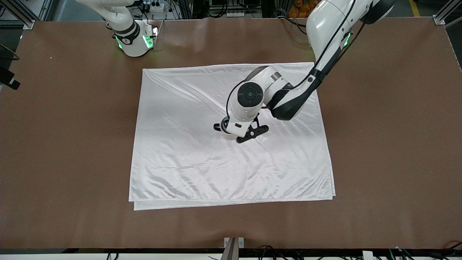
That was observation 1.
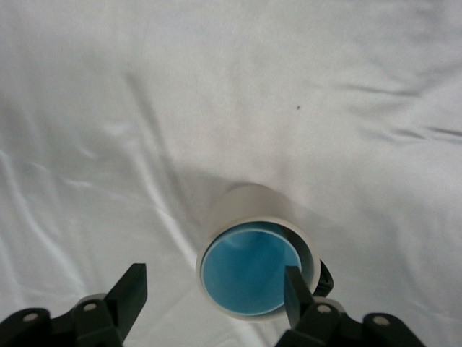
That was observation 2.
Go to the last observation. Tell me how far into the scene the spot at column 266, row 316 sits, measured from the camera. The spot at column 266, row 316 sits about 213mm away.
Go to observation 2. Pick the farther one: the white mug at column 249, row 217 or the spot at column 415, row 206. The spot at column 415, row 206 lies farther out.
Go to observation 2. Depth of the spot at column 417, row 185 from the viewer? Approximately 278mm.
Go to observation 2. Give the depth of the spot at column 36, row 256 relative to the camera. The camera is 302mm from the spot at column 36, row 256.
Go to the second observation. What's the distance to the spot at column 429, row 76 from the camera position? Depth: 248mm.
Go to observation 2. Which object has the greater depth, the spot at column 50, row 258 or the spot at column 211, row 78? The spot at column 50, row 258 sits farther back.
